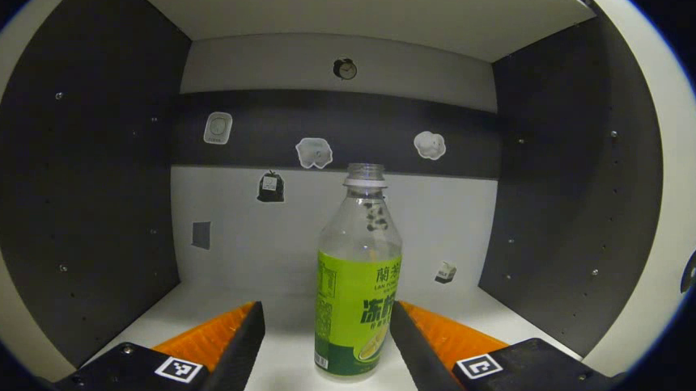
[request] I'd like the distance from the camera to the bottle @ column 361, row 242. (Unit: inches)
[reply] It's roughly 6.0 inches from the lens.
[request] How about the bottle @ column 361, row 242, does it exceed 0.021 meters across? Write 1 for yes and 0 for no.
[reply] 1
